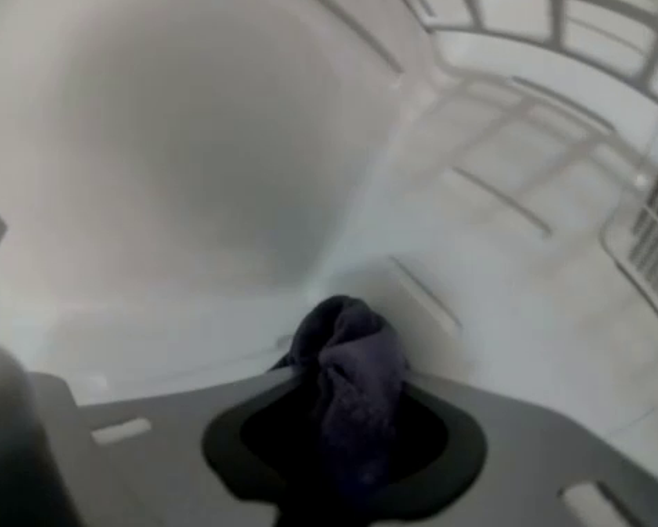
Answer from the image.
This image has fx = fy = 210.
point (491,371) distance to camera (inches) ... 2.8
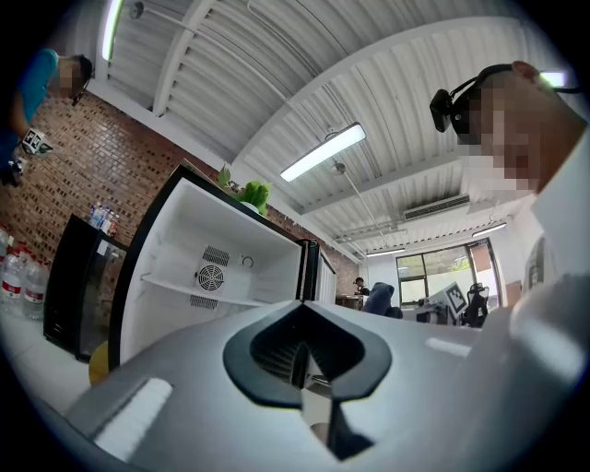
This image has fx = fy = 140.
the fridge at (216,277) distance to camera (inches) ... 15.8
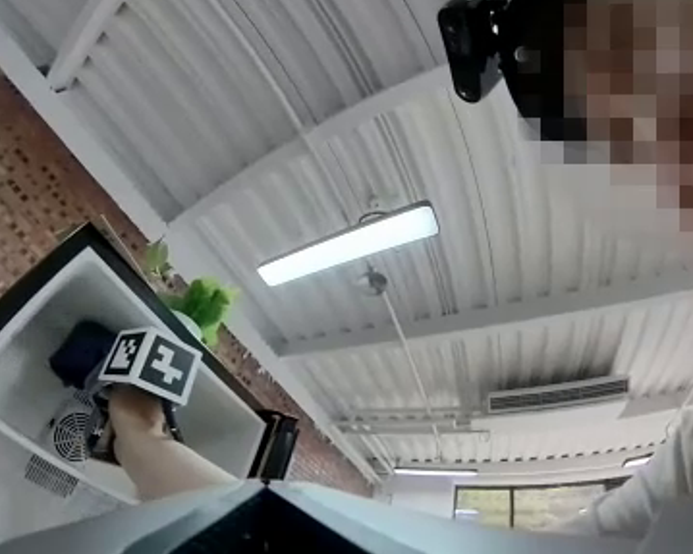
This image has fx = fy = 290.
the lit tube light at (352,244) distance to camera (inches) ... 68.8
